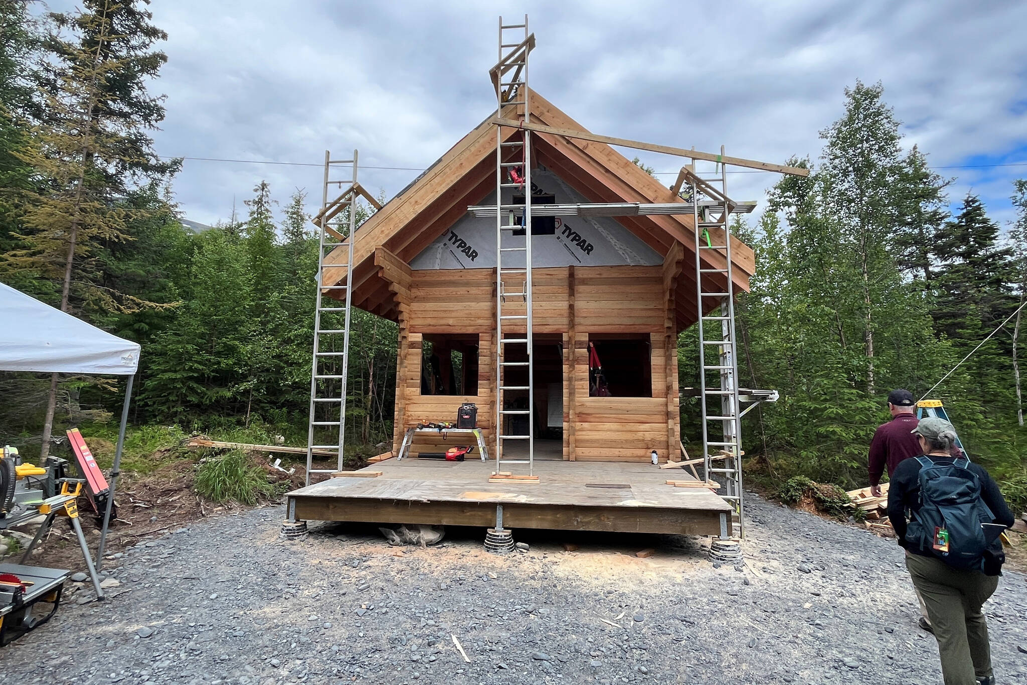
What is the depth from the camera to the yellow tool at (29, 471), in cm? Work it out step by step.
Edge pixels: (15, 474), (45, 468)
Real size across the line of sight ~ 21.0 cm
Apparent size = sqrt((45 - 15)**2 + (474 - 468)**2) = 31 px
Focal length ~ 460 px
Depth = focal length * real size / apparent size = 460 * 21.0 / 31 = 311.6 cm
